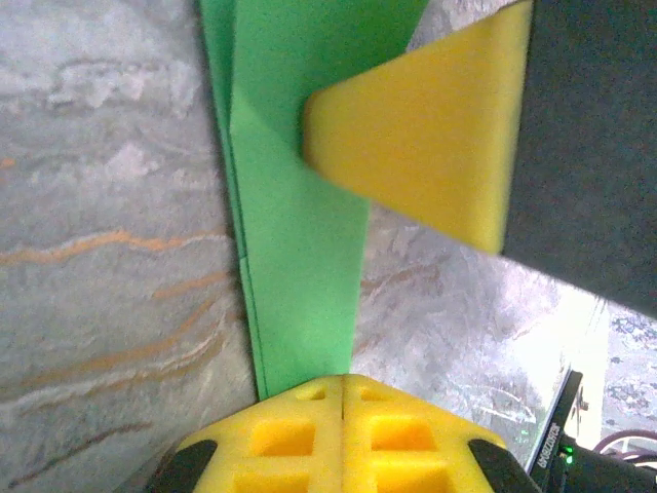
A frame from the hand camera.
| depth of the surface at (551, 338) | 11.3 inches. |
| more distant of the surface at (536, 237) / the surface at (615, 350) | The surface at (615, 350). |
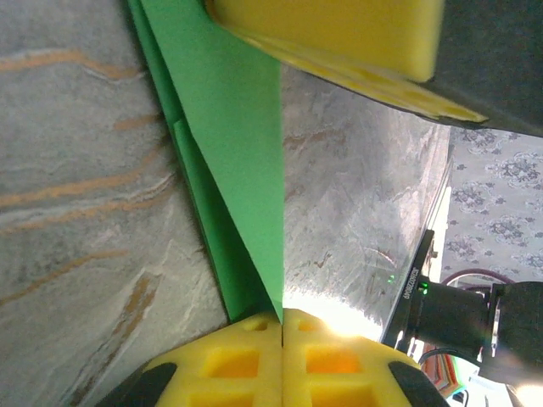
| depth of the surface at (299, 94) | 3.9 inches. |
| more distant of the surface at (143, 234) / the surface at (516, 158) | The surface at (516, 158). |
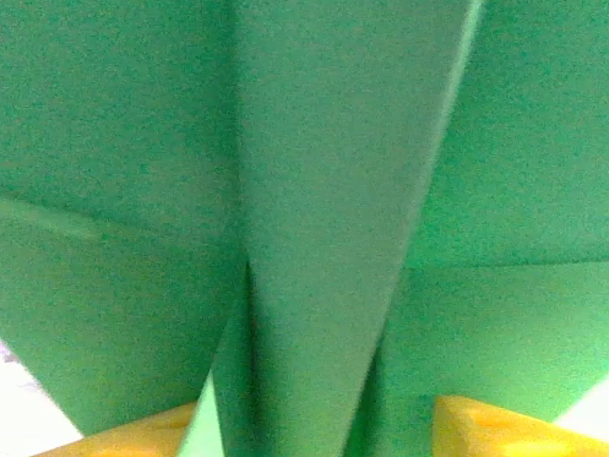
| depth of the surface at (54, 15) | 3.1 inches. |
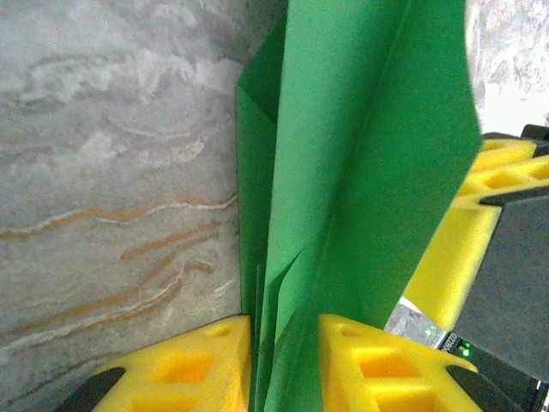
| depth of the surface at (344, 68) | 2.9 inches. |
